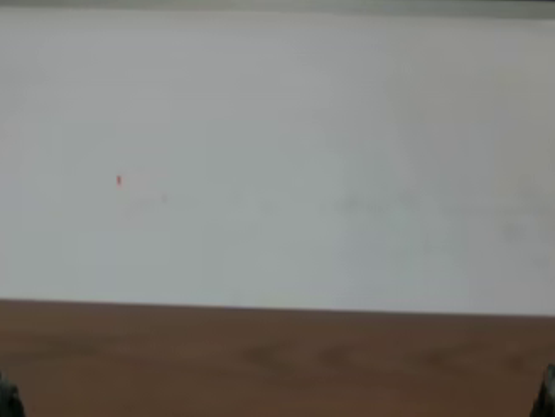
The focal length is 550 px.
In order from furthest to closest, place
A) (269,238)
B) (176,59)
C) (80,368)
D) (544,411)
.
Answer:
(269,238), (176,59), (80,368), (544,411)

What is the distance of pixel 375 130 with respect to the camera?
2.063 ft

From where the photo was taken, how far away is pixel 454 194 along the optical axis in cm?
65.0

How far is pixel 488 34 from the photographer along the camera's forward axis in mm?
594

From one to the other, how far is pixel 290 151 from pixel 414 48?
177 millimetres

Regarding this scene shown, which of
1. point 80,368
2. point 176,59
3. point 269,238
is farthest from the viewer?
point 269,238

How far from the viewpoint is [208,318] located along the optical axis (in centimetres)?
67.6

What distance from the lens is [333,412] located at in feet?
1.70

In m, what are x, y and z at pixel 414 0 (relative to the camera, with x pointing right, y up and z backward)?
(0.147, 0.224, -0.589)

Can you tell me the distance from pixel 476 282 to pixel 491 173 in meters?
0.14

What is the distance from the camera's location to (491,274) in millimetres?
680

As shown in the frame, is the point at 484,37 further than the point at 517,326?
No

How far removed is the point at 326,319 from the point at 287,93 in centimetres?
27.7

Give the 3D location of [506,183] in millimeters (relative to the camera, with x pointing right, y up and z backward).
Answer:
(271, 30, -643)

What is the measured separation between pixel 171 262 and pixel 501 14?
1.563 feet

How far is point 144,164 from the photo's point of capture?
0.65m

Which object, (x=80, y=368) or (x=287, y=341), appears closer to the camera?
(x=80, y=368)

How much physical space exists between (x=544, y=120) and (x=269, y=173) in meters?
0.32

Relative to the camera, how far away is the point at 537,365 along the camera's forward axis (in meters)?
0.60

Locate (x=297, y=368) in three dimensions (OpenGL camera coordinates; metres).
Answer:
(0.022, -0.170, -0.582)

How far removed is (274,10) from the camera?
593 millimetres

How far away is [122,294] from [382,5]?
46.6cm
